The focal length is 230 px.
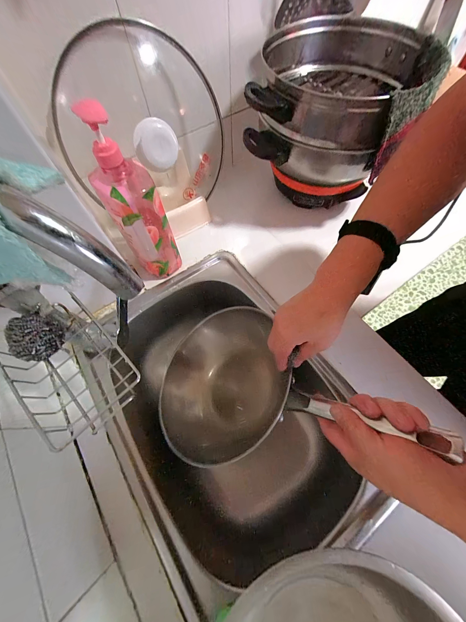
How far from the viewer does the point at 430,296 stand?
1279 millimetres

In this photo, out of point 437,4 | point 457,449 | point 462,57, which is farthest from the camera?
point 462,57

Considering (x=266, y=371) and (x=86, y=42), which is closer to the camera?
(x=86, y=42)

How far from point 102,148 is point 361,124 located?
0.403 m

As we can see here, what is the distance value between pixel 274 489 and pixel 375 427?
298 mm

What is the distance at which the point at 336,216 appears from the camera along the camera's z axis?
1.888 ft

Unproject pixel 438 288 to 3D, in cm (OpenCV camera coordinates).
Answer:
(115.5, -12.7, 130.4)

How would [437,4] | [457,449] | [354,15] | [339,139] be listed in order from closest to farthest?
[457,449]
[339,139]
[354,15]
[437,4]

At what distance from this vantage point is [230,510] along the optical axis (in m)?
0.429

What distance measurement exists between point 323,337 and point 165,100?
596 mm

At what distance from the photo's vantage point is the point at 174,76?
0.462m

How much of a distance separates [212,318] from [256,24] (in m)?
0.607

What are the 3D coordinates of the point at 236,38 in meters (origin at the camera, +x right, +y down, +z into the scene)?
(0.006, -0.540, 0.460)

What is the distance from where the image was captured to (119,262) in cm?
18.0

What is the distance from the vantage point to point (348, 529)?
0.321 metres

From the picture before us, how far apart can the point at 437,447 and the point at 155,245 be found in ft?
1.562

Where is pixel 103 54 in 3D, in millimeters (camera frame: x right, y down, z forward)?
(-202, -400, 362)

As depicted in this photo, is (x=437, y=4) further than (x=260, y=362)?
Yes

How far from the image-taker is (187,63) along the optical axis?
1.455 feet

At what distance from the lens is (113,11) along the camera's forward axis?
17.10 inches

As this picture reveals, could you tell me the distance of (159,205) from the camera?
15.02 inches

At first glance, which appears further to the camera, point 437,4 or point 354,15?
point 437,4

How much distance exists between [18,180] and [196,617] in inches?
19.10
